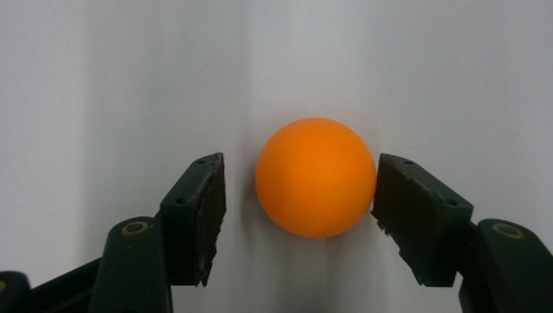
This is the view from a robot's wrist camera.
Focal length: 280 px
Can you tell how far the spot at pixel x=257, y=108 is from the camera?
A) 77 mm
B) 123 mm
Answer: B
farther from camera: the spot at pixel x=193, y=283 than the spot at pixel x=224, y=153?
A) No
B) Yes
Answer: A
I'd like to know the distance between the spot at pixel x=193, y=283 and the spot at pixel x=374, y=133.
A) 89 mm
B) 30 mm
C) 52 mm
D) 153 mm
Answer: A
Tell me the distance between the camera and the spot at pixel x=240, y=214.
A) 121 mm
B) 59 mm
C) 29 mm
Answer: A
